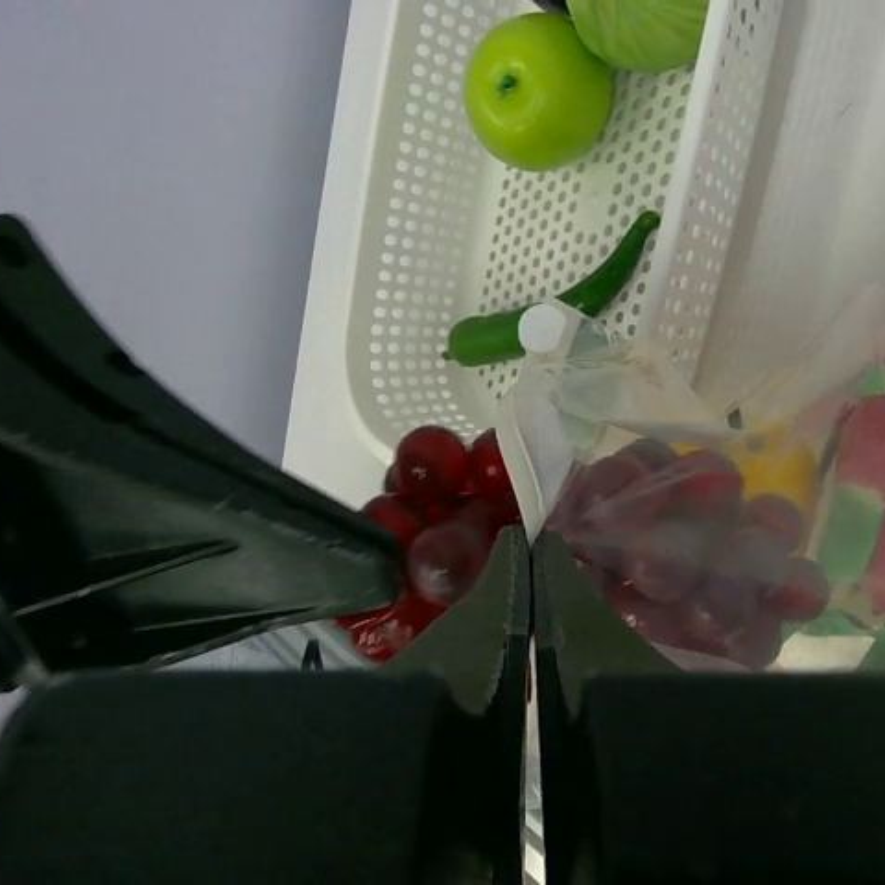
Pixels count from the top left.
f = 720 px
What's the grasp width for the red fruit at (432, 456), in millimeters?
19
Quick one: the red fruit at (432, 456) or the green apple, which is farther out from the camera?
green apple
